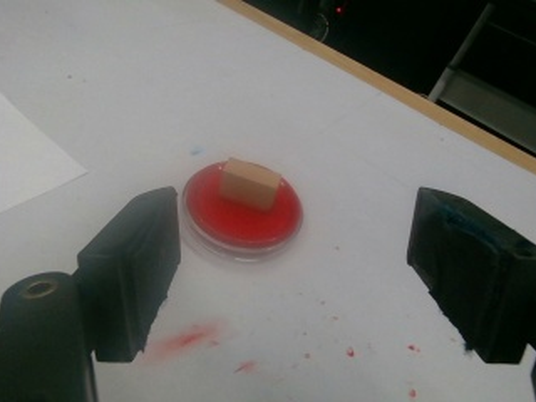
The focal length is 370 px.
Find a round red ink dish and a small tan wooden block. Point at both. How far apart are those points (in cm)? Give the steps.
Round red ink dish: pixel (240, 231), depth ~ 22.0 cm
Small tan wooden block: pixel (250, 181), depth ~ 22.1 cm
Offset in the image plane ~ 3.1 cm
Depth offset = 22.1 - 22.0 = 0.1 cm
Straight-line distance = sqrt(offset in the image plane**2 + depth offset**2) = sqrt(3.1**2 + 0.1**2) = 3.1 cm
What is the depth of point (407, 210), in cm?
29.9
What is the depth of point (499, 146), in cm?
45.7
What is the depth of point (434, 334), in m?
0.220
